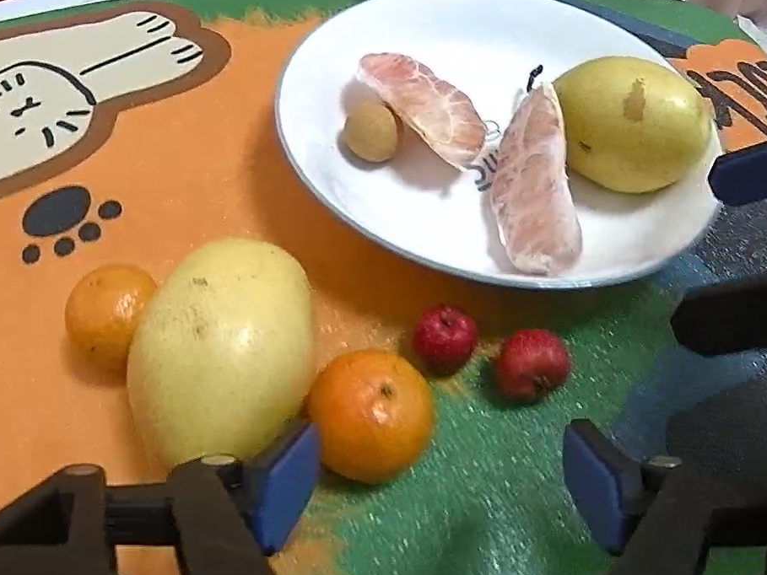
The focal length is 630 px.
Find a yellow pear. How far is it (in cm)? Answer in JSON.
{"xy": [632, 122], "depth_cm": 24.5}
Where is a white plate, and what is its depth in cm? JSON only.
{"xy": [451, 59], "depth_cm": 32.4}
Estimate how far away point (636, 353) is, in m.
0.25
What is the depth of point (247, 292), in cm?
17.7
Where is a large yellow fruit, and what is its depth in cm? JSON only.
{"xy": [223, 350], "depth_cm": 16.6}
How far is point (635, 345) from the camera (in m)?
0.25
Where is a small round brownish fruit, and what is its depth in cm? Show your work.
Pixel: (372, 128)
Endpoints: (359, 158), (385, 106)
Size in pixels = √((385 − 359)² + (158 − 106)²) = 58 px
Real size ≈ 2.6 cm
Distance = focal length × real size ÷ size in pixels = 630 × 2.6 ÷ 58 = 28.2 cm
